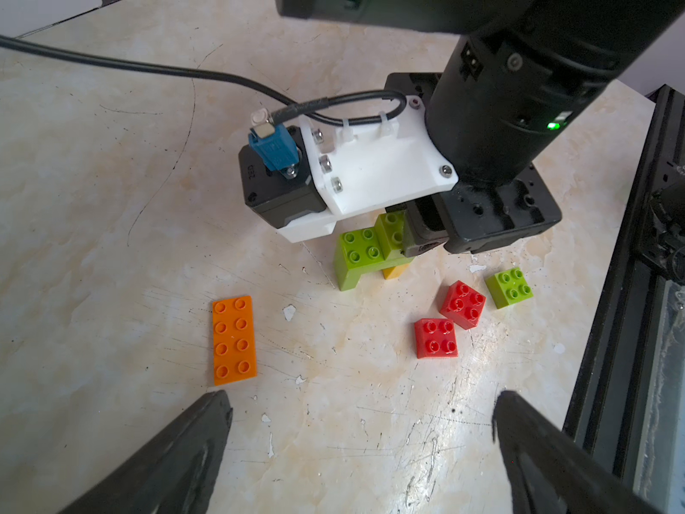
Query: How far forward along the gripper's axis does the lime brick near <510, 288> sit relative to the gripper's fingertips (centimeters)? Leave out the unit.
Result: 18.0
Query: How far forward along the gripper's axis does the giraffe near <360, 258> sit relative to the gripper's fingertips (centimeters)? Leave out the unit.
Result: 14.2
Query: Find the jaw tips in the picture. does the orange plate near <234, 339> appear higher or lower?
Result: Higher.
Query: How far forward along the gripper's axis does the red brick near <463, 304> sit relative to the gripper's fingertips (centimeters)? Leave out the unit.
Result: 15.6
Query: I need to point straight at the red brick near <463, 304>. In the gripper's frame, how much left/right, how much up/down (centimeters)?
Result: 10.0 right / 8.1 down
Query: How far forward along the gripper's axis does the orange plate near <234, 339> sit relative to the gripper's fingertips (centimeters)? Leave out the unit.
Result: 11.8
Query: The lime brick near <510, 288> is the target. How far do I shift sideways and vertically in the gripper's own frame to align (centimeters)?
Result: 15.6 right / 8.0 down
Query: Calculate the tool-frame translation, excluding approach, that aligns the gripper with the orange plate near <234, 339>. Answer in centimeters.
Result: 10.1 left / 8.5 down
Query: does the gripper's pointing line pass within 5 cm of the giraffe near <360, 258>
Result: Yes.
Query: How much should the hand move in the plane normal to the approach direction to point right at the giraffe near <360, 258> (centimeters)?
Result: 0.3 right / 2.6 down
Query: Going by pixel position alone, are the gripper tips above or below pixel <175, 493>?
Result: Above.
